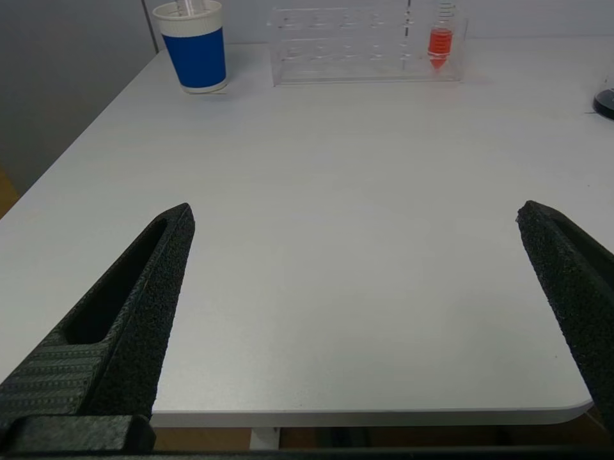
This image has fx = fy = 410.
Taking depth into account, what's the distance between the surface at <552, 95> and the surface at <254, 95>?
Options: 0.354 m | 0.206 m
-> 0.354 m
i need the depth for the surface at <254, 95>
Options: 0.326 m | 0.209 m | 0.508 m
-> 0.508 m
how far away is the surface at <114, 253> from the surface at <143, 202>
Options: 0.059 m | 0.014 m | 0.029 m
-> 0.059 m
Tell me the distance from the viewpoint to the surface at <1, 296>.
Options: 0.148 m | 0.288 m
-> 0.288 m
How far from the camera would you say the surface at <114, 253> is?
Options: 0.128 m | 0.082 m | 0.200 m | 0.312 m
-> 0.312 m
